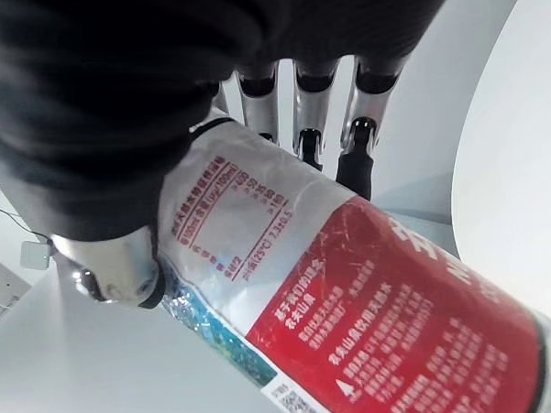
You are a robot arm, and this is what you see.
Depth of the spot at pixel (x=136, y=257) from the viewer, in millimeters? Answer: 68 mm
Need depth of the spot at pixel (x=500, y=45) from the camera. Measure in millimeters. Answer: 431 mm
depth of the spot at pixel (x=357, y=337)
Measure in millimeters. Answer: 63 mm
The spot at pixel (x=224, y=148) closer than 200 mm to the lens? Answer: yep
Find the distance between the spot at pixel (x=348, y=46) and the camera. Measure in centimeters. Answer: 6.8 cm
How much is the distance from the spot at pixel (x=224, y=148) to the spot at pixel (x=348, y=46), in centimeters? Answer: 4.0 cm
